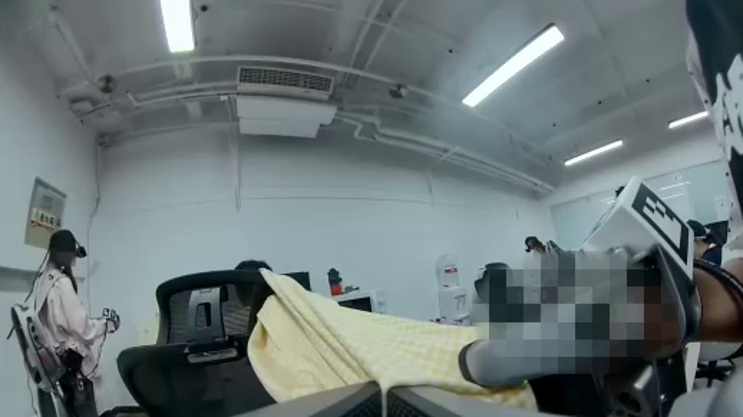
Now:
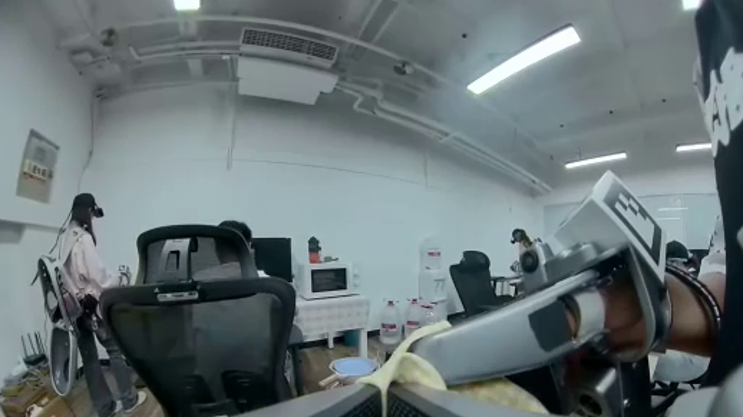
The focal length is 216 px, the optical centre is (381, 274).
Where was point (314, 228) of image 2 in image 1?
[332, 260]
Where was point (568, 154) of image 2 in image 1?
[566, 151]
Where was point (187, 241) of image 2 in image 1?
[216, 291]
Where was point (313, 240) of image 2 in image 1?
[332, 271]
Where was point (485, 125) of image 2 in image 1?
[481, 136]
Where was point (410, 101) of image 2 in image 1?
[408, 122]
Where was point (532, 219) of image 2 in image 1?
[540, 222]
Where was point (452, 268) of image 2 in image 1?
[477, 284]
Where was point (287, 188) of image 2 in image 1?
[298, 222]
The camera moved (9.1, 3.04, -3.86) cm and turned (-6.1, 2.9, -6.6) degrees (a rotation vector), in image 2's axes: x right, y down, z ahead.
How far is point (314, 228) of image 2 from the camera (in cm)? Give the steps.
Match in image 1: (332, 260)
Lens distortion: small
Without the rotation = (332, 260) rotated by (6.1, -2.9, 6.6) degrees = (323, 230)
Shift in x = 323 - 314 = 9 px, too small to triangulate
Estimated depth ≈ 240.9 cm
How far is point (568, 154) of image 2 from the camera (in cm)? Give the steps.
Match in image 1: (566, 151)
Lens distortion: too large to triangulate
Estimated depth ≈ 378.6 cm
